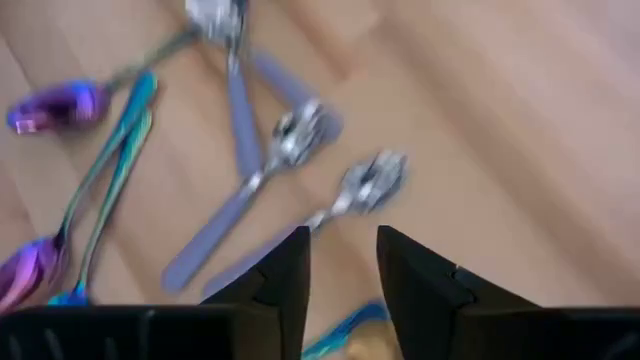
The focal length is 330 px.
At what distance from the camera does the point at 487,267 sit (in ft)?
0.714

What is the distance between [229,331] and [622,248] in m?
0.279

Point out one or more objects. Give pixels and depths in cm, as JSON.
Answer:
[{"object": "silver spoons", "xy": [291, 135], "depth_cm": 23.2}]

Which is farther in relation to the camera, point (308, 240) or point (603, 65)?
point (603, 65)

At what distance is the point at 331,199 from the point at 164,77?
16.9 centimetres

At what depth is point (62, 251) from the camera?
235mm

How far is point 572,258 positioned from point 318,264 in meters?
0.170

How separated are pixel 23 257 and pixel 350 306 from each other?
22.9 centimetres

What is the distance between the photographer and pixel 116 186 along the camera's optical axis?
245 mm

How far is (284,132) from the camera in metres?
0.234

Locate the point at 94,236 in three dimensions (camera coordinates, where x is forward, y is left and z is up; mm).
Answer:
(239, 165, -41)

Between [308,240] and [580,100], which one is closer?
[308,240]

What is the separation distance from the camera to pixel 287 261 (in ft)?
0.252

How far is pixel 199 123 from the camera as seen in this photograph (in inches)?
9.96

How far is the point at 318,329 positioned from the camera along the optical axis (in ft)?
0.708

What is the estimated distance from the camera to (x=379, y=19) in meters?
0.262

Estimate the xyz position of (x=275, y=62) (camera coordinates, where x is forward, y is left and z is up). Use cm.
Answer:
(26.0, 3.4, 9.5)

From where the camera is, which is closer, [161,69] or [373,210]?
[373,210]
